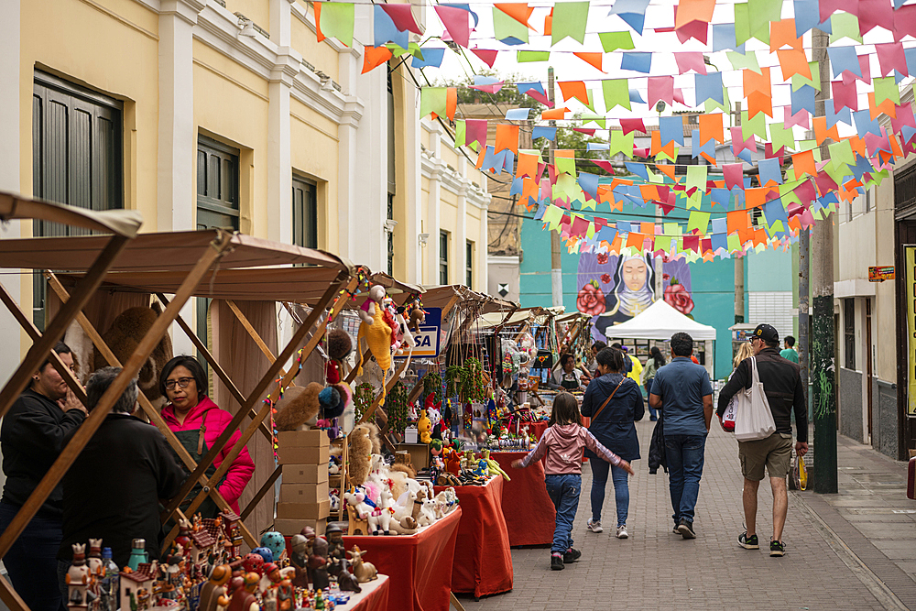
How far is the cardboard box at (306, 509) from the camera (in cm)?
487.1
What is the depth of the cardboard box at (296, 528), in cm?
486.3
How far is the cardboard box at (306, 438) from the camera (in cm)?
492.2
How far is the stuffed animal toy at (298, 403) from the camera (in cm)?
507.8
